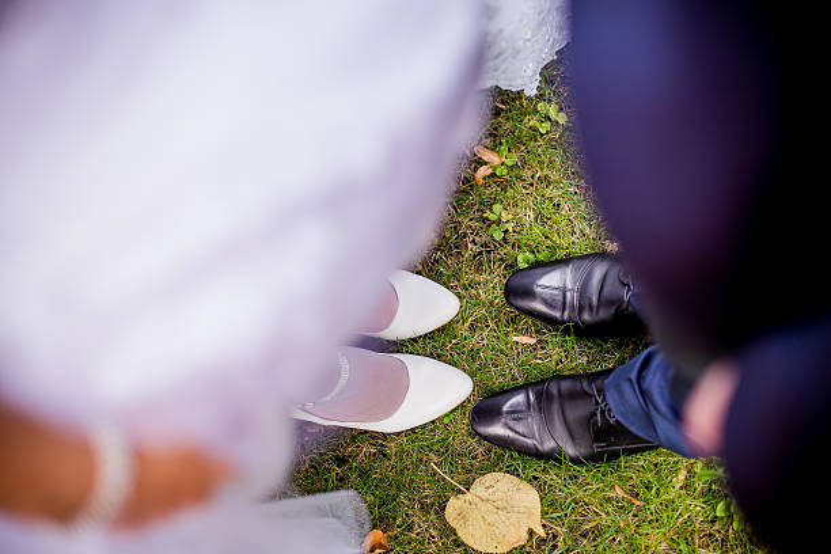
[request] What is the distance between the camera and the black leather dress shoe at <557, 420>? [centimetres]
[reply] I'd estimate 97.1 centimetres.
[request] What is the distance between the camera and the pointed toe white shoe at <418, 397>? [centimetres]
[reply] I'd estimate 98.0 centimetres.
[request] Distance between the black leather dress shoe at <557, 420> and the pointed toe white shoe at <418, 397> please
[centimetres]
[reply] It's about 17.5 centimetres.
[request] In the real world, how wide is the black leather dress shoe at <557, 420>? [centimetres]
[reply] It measures about 10.1 centimetres.
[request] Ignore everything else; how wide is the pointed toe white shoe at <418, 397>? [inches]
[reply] Approximately 3.7 inches.
